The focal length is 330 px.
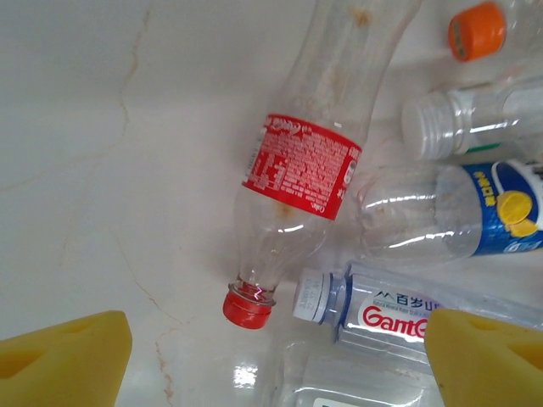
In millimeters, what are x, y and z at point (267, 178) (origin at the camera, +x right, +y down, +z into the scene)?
(-2, -13, 183)

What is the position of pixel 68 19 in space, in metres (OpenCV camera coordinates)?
(-0.150, -0.134, 0.242)

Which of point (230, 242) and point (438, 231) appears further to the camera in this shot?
point (230, 242)

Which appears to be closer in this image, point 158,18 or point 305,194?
point 305,194

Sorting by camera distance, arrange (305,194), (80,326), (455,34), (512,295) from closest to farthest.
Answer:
(80,326) < (305,194) < (455,34) < (512,295)

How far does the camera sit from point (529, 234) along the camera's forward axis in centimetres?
17.6

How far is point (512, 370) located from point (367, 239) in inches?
5.23

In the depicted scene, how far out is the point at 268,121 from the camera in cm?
19.1

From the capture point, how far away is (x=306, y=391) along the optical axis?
7.58 inches

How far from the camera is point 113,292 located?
250 mm

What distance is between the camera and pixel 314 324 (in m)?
0.238

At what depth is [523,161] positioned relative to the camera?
0.188m

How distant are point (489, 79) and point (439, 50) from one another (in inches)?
1.73

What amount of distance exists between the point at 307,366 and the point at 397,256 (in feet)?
0.287

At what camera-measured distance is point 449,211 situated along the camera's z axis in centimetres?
18.2

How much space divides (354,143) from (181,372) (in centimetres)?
20.7

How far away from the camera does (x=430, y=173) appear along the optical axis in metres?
0.190
